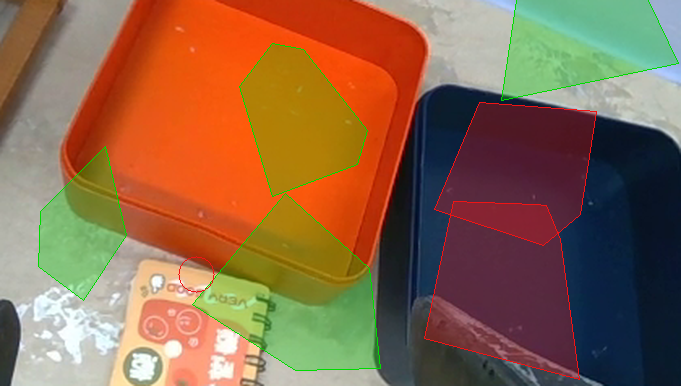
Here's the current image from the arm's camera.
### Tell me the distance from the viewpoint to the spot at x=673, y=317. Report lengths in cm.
46.4 centimeters.

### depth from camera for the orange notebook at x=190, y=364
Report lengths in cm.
38.7 centimeters.

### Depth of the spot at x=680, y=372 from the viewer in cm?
45.1 centimeters.

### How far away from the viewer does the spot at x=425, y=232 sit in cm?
47.2 centimeters.

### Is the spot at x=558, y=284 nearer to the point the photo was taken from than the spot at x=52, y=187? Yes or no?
No.

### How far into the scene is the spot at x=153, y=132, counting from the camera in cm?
44.0 centimeters.

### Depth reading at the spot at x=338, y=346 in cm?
42.9 centimeters.

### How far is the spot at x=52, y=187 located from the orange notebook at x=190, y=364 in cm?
13.7 centimeters.

